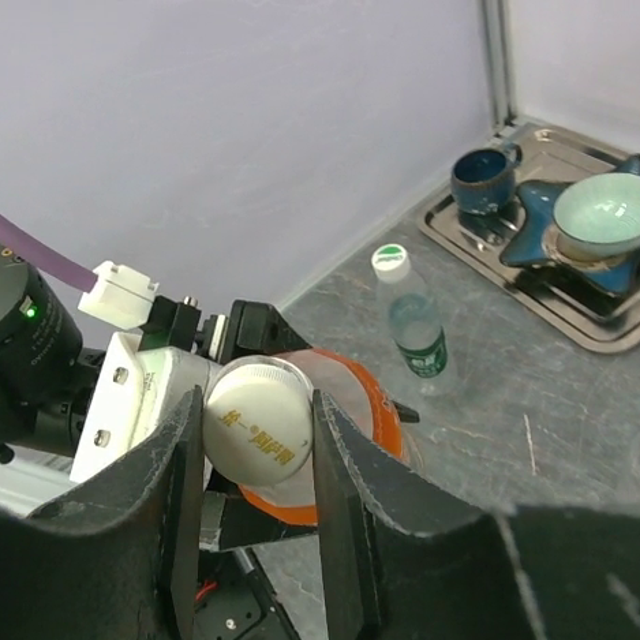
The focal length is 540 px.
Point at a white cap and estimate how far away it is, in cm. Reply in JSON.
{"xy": [259, 399], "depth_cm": 13.1}
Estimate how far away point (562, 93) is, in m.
0.766
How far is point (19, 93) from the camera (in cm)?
54.7
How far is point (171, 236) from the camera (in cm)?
72.9
